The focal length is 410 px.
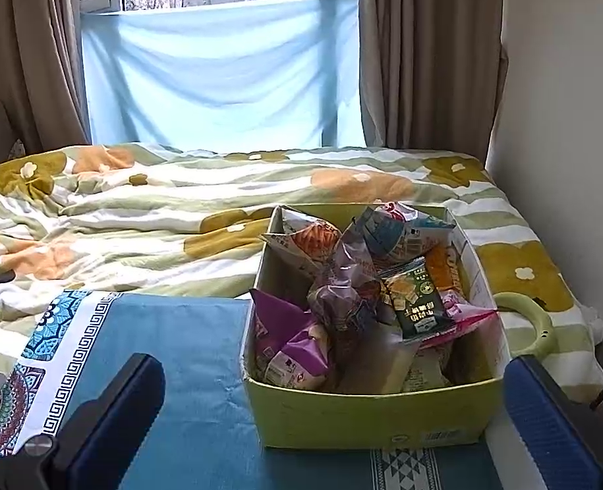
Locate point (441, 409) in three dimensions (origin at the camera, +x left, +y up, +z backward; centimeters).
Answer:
(-12.0, -14.5, -31.6)

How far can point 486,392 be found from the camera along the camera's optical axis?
312 millimetres

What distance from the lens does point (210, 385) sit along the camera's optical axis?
0.464 metres

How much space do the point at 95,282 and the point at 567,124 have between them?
4.335ft

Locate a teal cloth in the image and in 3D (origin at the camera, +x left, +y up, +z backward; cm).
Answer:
(225, 427), at (8.8, -20.3, -41.3)

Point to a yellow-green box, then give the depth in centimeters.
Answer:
(370, 414), 31.7 centimeters

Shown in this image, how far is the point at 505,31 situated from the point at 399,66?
0.440 m

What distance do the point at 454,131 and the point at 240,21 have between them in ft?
3.177

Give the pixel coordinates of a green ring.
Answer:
[528,315]

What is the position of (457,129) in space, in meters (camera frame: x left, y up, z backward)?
(-0.625, 0.470, -1.499)

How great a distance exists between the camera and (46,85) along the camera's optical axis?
130.8 cm

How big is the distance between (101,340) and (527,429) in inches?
22.17

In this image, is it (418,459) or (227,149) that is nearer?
(418,459)

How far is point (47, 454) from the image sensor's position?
0.067 meters

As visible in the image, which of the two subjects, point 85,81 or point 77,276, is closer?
point 77,276

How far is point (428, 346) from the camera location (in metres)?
0.379

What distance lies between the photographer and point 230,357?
500 mm

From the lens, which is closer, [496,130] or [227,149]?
[496,130]

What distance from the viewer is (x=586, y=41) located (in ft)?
2.449

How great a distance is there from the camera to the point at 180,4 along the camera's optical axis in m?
1.374
